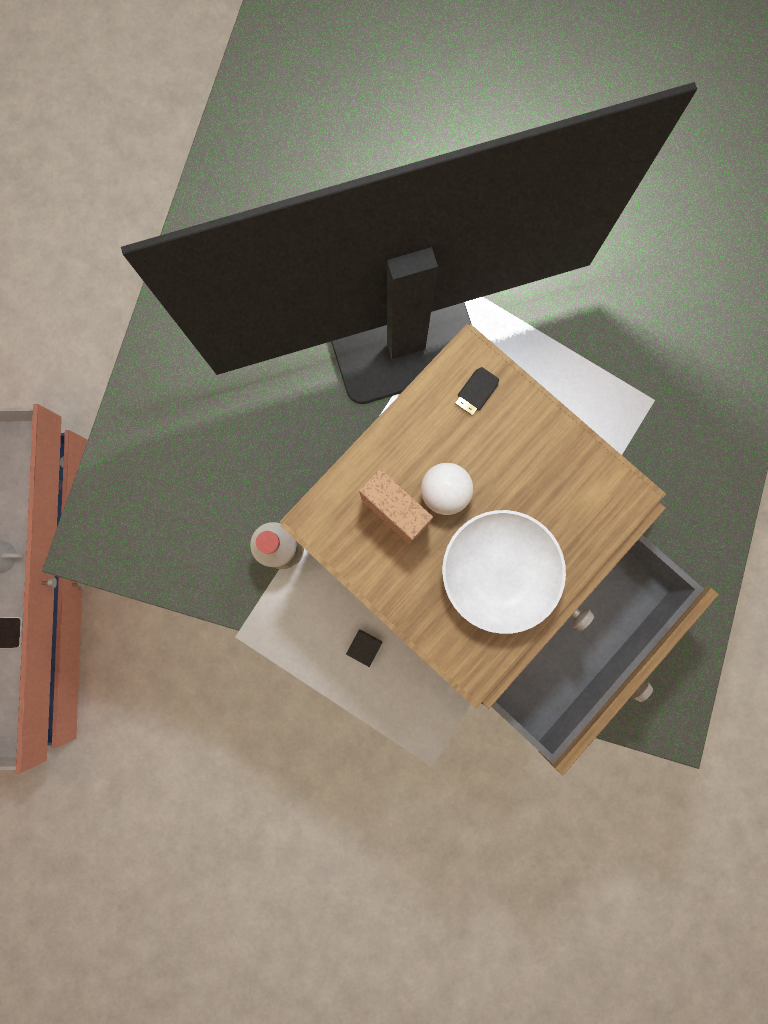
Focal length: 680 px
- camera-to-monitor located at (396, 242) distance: 77 centimetres.
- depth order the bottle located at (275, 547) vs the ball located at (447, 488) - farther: The bottle.
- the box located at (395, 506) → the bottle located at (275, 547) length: 28 centimetres.
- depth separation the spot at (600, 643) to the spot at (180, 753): 96 centimetres.
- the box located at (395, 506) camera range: 66 centimetres.
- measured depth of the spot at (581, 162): 72 centimetres.
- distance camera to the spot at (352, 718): 188 centimetres.
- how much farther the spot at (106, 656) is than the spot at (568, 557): 118 centimetres.
